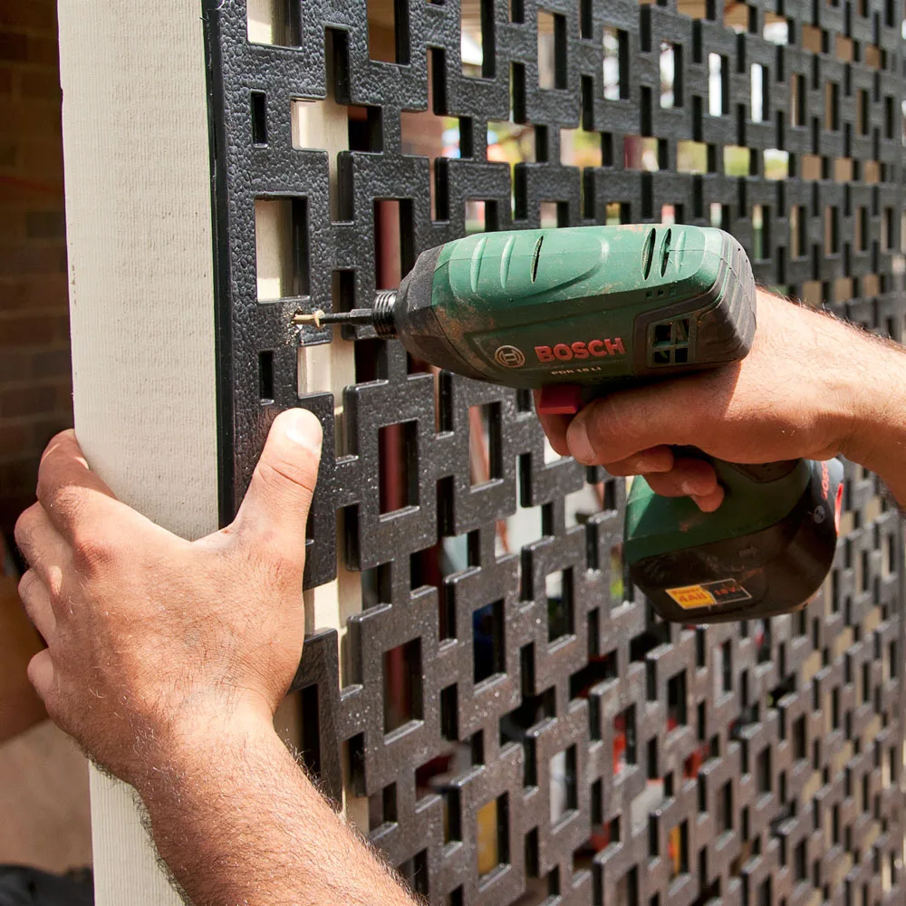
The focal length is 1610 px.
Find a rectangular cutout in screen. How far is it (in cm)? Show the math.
Pixel: (281, 247)
Edge pixels: (281, 198), (281, 298)
Apparent size = 298 - 198 = 100 px
True size ~ 5.1 cm
Distance from the camera = focal length * true size / apparent size = 1610 * 5.1 / 100 = 82.1 cm
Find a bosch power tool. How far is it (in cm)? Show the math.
Pixel: (631, 342)
Edge pixels: (481, 234), (821, 583)
Apparent size = sqrt((821 - 481)**2 + (583 - 234)**2) = 487 px
True size ~ 23.2 cm
Distance from the camera = focal length * true size / apparent size = 1610 * 23.2 / 487 = 76.7 cm
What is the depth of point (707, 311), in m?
0.735
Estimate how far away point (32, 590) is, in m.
0.824
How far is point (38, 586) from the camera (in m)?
0.822
